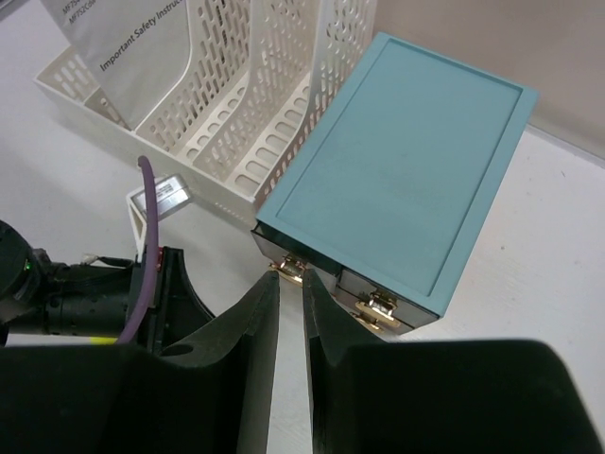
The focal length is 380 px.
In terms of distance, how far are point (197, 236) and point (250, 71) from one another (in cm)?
20.2

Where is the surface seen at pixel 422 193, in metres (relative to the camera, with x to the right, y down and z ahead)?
(0.096, -0.030, 0.305)

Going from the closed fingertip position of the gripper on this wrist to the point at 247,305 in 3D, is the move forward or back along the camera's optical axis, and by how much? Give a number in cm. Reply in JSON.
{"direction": "back", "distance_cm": 4.5}

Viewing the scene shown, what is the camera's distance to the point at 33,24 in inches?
23.79

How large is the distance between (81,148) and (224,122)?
0.243 m

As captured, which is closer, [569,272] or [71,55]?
[569,272]

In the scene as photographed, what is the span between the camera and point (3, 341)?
0.244 metres

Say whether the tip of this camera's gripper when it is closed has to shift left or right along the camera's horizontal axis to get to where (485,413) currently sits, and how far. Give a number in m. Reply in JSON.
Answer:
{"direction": "right", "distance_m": 0.020}

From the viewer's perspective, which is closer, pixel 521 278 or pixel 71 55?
pixel 521 278

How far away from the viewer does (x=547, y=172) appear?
46.9cm

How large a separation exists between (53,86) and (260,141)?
0.876ft

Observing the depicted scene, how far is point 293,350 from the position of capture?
405 mm

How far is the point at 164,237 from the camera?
1.505 ft

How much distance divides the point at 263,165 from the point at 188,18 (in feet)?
0.597

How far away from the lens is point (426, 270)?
11.10 inches

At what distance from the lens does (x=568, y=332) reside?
39.9cm

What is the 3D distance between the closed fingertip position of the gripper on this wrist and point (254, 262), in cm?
30.0

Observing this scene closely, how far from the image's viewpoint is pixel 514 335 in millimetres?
400

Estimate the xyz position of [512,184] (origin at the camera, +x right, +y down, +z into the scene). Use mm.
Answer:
(261, -56, 465)

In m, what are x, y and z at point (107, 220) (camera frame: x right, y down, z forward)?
(-0.250, -0.011, 0.471)

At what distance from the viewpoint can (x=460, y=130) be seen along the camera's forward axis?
324 millimetres

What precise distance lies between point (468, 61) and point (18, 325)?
554mm

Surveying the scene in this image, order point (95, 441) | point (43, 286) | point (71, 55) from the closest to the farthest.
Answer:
point (95, 441)
point (43, 286)
point (71, 55)

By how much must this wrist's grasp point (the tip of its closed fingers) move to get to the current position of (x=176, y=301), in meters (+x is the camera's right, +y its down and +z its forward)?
(-0.092, 0.035, 0.132)

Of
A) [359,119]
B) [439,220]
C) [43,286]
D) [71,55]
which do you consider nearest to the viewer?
[43,286]

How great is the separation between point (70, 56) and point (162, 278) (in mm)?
373

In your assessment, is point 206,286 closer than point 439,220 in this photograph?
No
